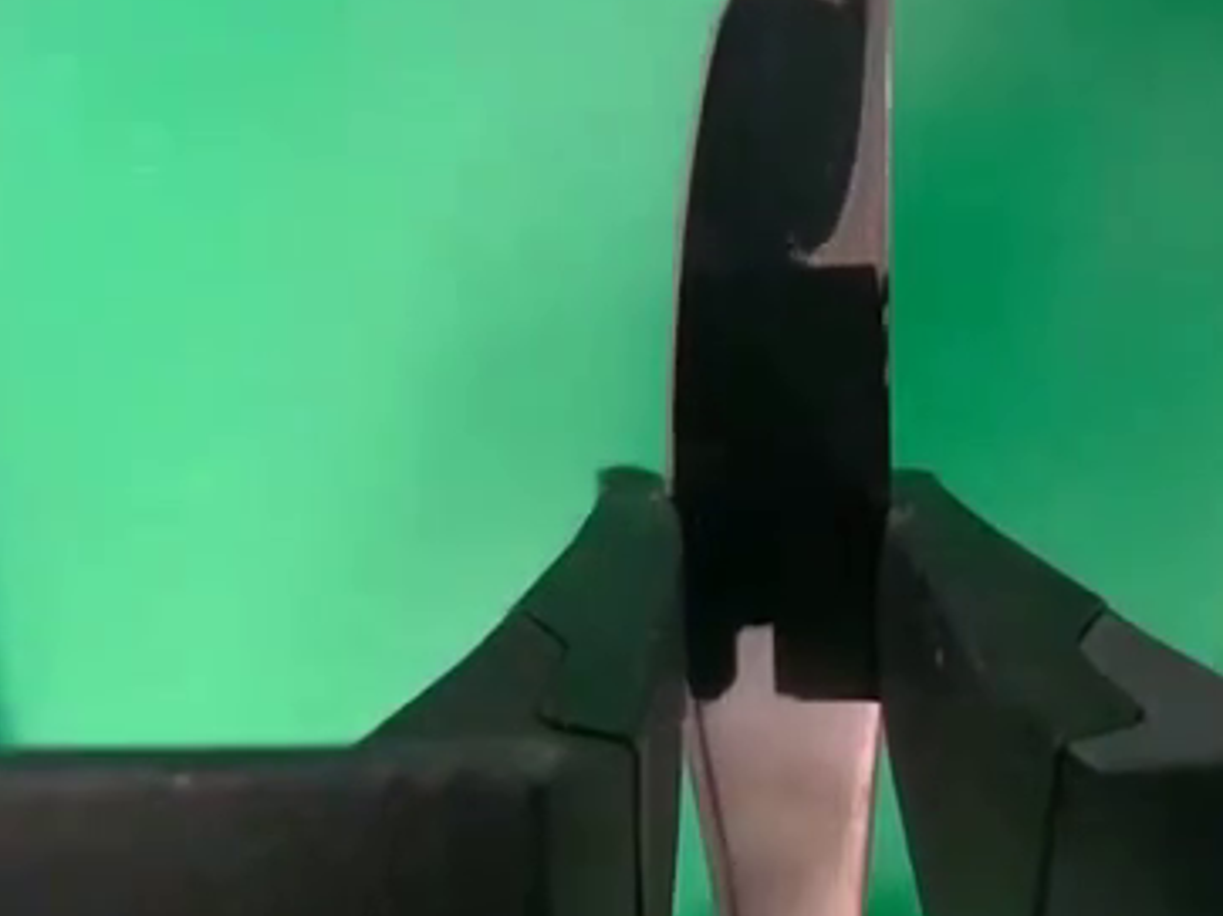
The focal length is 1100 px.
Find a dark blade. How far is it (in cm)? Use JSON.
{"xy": [782, 353], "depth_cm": 9.3}
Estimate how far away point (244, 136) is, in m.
0.15
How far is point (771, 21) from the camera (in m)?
0.09
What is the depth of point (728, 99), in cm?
8.9
